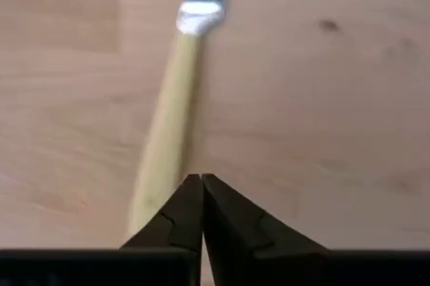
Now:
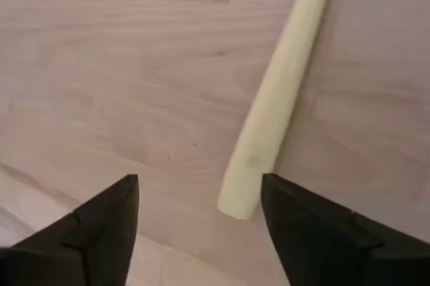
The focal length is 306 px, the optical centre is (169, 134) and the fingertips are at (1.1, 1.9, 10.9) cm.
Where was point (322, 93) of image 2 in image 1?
[208, 134]
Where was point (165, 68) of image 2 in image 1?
[69, 115]
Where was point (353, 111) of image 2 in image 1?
[235, 149]
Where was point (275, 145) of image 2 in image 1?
[170, 184]
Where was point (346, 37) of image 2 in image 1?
[220, 84]
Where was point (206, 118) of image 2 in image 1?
[110, 162]
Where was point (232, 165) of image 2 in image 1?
[135, 206]
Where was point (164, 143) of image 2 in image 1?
[75, 188]
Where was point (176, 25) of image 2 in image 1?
[75, 74]
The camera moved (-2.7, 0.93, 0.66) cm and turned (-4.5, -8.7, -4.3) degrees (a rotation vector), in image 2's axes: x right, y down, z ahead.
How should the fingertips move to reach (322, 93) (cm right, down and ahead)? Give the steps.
In image 1: (208, 134)
Lens distortion: small
With the camera's turn undone = (208, 134) rotated by (4.5, 8.7, 4.3) degrees = (257, 114)
Shift in x = 257 − 322 = -65 px
Pixels from centre = 257 − 169 = 88 px
Depth = (focal length × move right − pixels from centre × move ahead) / shift = (306 × (-2.7) − 88 × 0.66) / (-65) = (-826.2 − 58.08) / (-65) = -884.28 / (-65) = 13.6 cm
Right of the camera = (x − centre x) × depth / focal length = (322 − 169) × 13.6 / 306 = 6.8 cm
Down from the camera = (y − centre y) × depth / focal length = (93 − 134) × 13.6 / 306 = -1.8 cm
Offset = (right, down, depth) − fingertips = (6.8, -1.8, 13.6) − (1.1, 1.9, 10.9) = (5.7, -3.7, 2.7) cm
If I closed now, would that point be between the fingertips? no
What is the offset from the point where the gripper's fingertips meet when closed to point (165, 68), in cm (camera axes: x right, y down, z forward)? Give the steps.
In image 1: (69, 115)
Lens distortion: small
With the camera's turn undone = (69, 115) rotated by (4.5, 8.7, 4.3) degrees = (120, 86)
Shift in x = 120 − 165 = -45 px
Pixels from centre = 120 − 169 = -49 px
Depth = (focal length × move right − pixels from centre × move ahead) / shift = (306 × (-2.7) − (-49) × 0.66) / (-45) = (-826.2 − (-32.34)) / (-45) = -793.86 / (-45) = 17.6 cm
Right of the camera = (x − centre x) × depth / focal length = (165 − 169) × 17.6 / 306 = -0.2 cm
Down from the camera = (y − centre y) × depth / focal length = (68 − 134) × 17.6 / 306 = -3.8 cm
Offset = (right, down, depth) − fingertips = (-0.2, -3.8, 17.6) − (1.1, 1.9, 10.9) = (-1.3, -5.7, 6.7) cm
If I closed now, would that point be between the fingertips? no
